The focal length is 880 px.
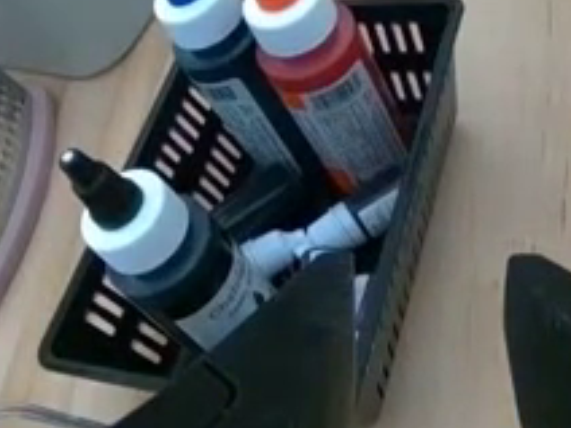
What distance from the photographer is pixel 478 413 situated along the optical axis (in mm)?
280

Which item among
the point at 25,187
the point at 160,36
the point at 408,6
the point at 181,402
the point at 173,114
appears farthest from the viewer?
the point at 160,36

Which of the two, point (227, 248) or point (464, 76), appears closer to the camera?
point (227, 248)

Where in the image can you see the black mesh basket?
(413, 168)

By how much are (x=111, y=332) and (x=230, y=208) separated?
0.064 meters

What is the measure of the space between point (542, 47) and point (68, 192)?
0.730 ft

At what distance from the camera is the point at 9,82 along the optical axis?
1.409ft

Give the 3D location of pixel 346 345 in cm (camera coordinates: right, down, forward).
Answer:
(0.7, 1.4, 9.4)

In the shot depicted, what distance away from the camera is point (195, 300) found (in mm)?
266

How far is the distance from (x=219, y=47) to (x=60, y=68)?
0.585ft

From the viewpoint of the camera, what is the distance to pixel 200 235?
0.260 metres

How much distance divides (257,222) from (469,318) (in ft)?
0.287

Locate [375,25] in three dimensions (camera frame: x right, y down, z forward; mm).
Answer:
(35, -72, 326)

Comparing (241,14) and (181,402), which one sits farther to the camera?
(241,14)

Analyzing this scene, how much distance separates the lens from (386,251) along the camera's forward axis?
0.864ft

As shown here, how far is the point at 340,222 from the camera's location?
0.320 metres

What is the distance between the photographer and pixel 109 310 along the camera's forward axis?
1.022ft

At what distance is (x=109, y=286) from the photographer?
0.308 metres
